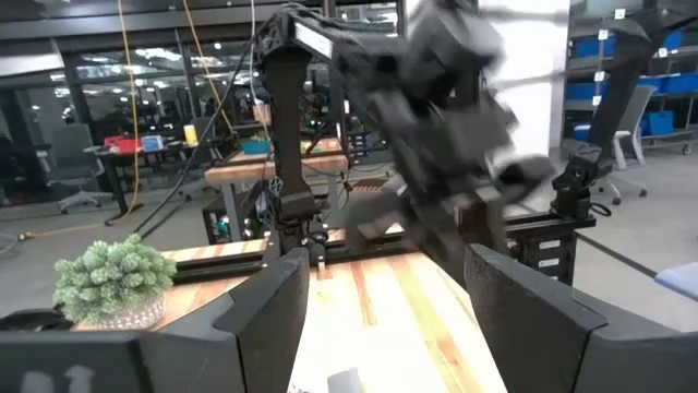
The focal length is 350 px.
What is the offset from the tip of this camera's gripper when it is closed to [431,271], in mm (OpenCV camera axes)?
(132, 110, 529)

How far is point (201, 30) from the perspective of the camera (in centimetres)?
436.9

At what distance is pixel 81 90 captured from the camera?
14.462ft

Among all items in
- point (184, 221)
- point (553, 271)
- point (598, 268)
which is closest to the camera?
point (553, 271)

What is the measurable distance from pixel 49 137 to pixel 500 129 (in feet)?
19.251

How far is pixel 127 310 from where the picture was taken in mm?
499

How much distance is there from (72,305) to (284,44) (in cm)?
46.2

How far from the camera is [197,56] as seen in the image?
4.439 meters

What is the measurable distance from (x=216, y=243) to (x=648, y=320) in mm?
2680

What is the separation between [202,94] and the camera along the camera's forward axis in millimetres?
4549

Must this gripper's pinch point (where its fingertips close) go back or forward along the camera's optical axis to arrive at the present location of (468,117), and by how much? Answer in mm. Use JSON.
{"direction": "forward", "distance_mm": 140}

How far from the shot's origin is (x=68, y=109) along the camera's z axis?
14.578 feet

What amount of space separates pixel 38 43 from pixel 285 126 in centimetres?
551.2

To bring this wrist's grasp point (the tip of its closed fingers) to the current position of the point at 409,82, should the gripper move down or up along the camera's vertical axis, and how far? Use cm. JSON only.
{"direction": "up", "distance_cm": 11.5}

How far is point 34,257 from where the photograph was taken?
3407 millimetres

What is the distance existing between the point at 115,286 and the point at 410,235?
0.440m

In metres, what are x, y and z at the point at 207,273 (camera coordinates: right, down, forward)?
(-0.283, 0.144, 0.688)

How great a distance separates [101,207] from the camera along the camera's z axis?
186.53 inches

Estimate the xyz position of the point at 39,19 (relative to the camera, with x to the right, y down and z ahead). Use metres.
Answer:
(-3.723, -2.150, 4.171)

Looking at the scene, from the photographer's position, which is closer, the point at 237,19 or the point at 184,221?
the point at 184,221

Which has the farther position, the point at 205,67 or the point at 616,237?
the point at 205,67

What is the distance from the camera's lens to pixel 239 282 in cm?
67.0

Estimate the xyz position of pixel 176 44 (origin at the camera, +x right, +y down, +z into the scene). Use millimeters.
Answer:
(-2209, -1948, 4384)

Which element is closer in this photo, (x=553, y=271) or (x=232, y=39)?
(x=553, y=271)

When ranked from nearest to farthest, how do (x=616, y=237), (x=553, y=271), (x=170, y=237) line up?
(x=553, y=271), (x=616, y=237), (x=170, y=237)

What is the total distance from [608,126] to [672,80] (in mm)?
5361

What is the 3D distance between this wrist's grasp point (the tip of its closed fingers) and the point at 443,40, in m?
0.205
